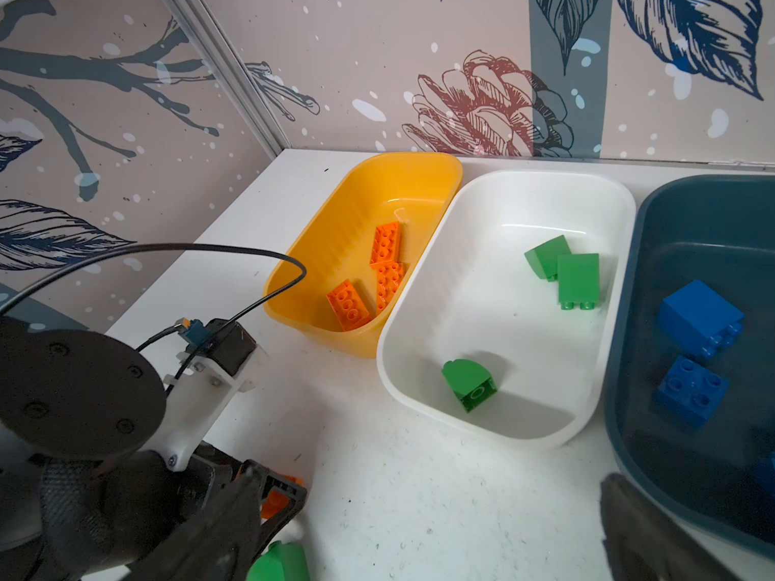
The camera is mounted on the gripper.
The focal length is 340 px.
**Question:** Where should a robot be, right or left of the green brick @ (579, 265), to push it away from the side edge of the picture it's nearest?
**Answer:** right

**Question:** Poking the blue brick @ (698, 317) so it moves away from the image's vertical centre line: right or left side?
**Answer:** left

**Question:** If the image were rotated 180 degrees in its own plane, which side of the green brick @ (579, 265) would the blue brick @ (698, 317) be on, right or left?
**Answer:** left

